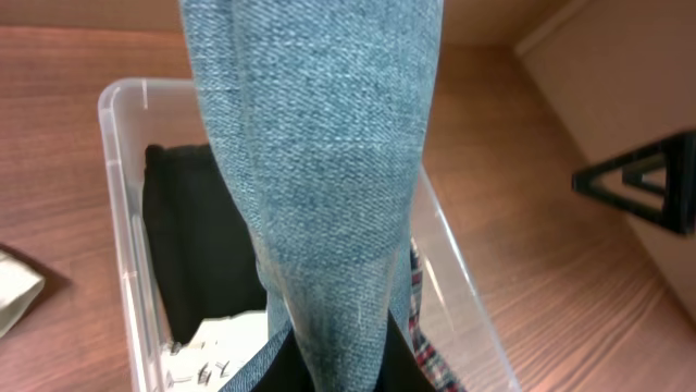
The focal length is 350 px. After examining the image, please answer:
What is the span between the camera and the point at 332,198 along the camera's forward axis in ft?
0.229

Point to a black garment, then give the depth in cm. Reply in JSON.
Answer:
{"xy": [196, 240], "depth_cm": 31.1}

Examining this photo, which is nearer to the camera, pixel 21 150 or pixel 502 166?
pixel 21 150

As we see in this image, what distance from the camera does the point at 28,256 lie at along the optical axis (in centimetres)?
30.4

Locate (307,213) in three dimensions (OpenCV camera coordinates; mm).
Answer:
(-8, 3, 70)

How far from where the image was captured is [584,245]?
0.662 m

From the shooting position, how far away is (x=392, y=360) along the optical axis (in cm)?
6.8

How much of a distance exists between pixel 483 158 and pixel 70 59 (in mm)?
618

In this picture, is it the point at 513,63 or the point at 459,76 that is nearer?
the point at 459,76

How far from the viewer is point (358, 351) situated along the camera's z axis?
0.074m

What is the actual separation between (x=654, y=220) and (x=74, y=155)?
0.494 metres

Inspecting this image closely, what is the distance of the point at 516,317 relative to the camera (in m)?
0.511

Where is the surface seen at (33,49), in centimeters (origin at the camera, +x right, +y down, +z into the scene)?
(-34.4, -16.1, 38.1)

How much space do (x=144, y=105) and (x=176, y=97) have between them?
1.03 inches

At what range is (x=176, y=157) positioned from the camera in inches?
12.33

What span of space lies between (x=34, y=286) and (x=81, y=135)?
0.539 feet

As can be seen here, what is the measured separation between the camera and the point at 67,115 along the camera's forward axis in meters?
0.367

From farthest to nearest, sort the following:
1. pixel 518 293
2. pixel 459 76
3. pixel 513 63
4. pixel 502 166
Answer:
pixel 513 63
pixel 459 76
pixel 502 166
pixel 518 293
